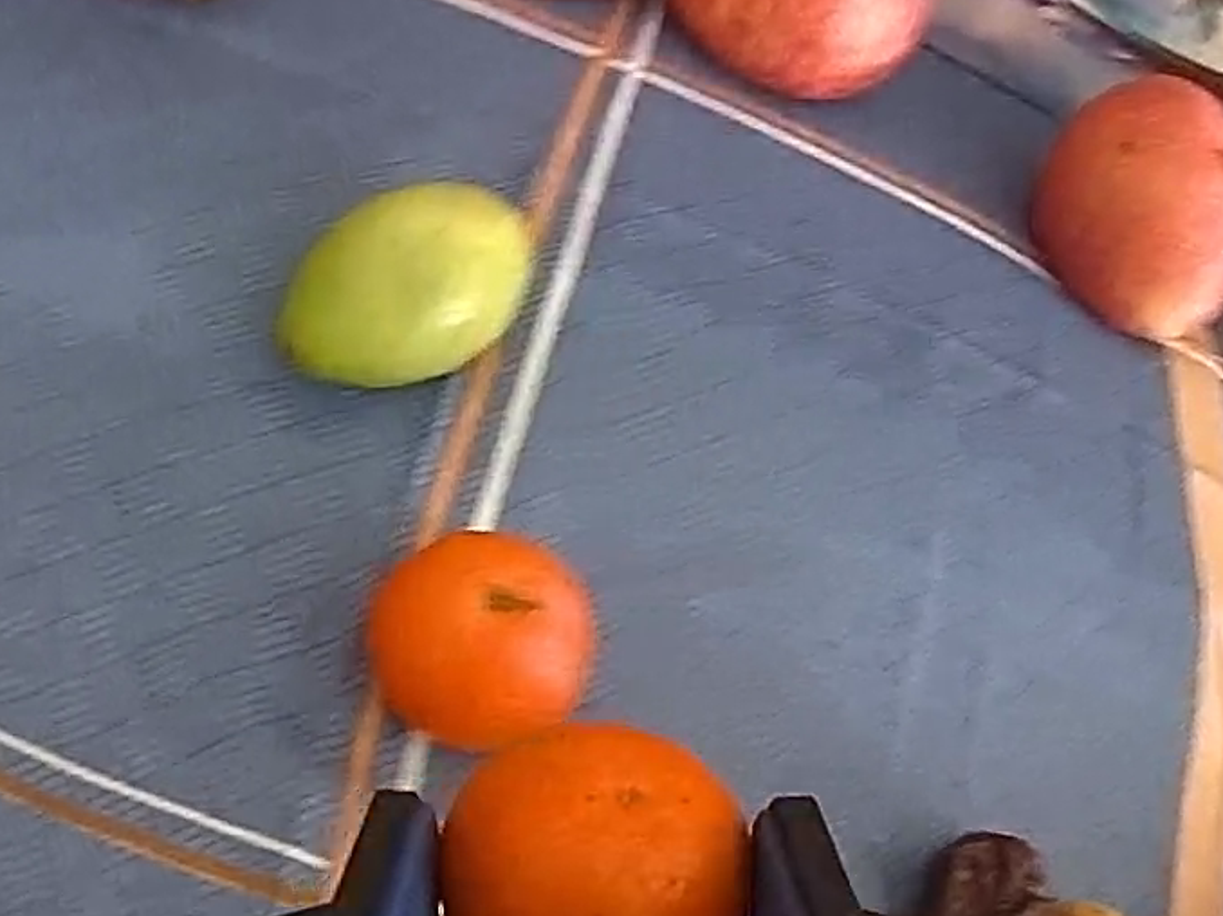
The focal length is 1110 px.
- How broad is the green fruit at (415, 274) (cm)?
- 4.8cm
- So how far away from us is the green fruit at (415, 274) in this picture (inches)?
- 8.3in
